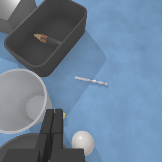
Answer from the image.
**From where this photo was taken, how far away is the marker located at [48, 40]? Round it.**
Depth: 11 inches.

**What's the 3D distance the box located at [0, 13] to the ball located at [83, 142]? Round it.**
13 inches

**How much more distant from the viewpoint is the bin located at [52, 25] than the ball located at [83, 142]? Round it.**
The bin located at [52, 25] is 5 inches farther back.

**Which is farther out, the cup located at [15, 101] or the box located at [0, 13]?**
It's the box.

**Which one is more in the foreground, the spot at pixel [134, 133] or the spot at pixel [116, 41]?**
That's the spot at pixel [134, 133].

